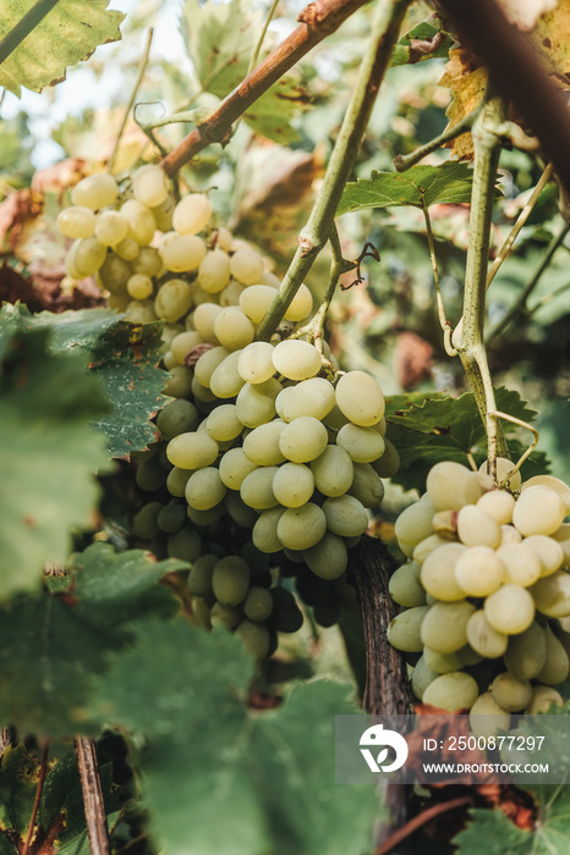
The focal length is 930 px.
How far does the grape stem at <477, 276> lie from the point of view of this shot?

approximately 391 millimeters

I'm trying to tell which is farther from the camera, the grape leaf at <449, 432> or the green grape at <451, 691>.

the grape leaf

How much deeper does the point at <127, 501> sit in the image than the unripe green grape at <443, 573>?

approximately 198 millimeters

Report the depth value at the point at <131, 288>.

approximately 518 millimeters

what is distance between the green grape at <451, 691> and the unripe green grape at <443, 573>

approximately 49 millimeters

